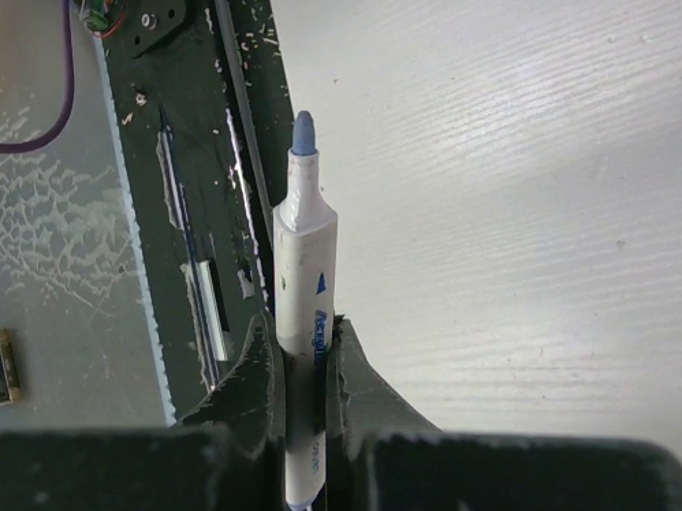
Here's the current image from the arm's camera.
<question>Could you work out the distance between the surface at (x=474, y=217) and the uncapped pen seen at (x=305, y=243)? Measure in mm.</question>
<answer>174 millimeters.</answer>
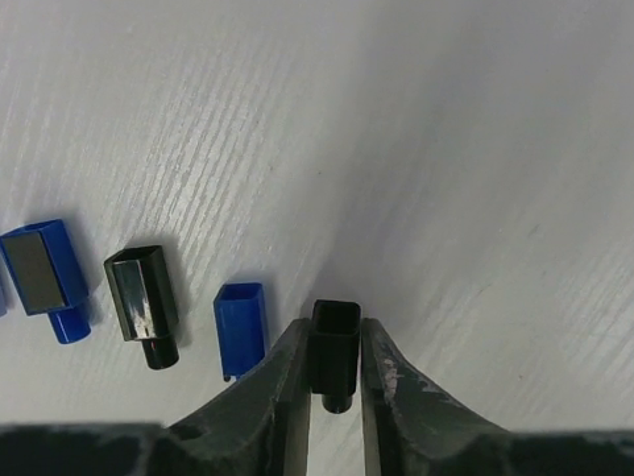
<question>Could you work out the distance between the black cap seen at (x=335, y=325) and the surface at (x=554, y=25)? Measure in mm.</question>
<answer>92 millimeters.</answer>
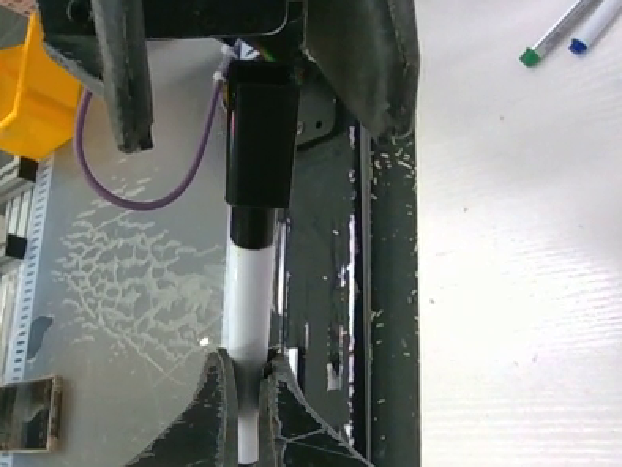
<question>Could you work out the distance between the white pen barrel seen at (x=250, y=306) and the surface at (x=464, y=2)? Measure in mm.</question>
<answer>365 millimeters.</answer>
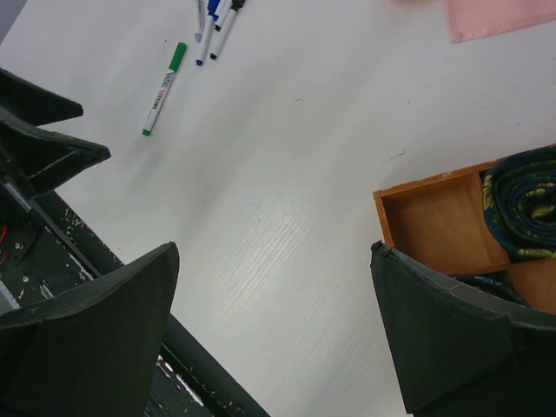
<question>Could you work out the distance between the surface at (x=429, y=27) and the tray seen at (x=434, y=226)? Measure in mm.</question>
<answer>221 millimeters.</answer>
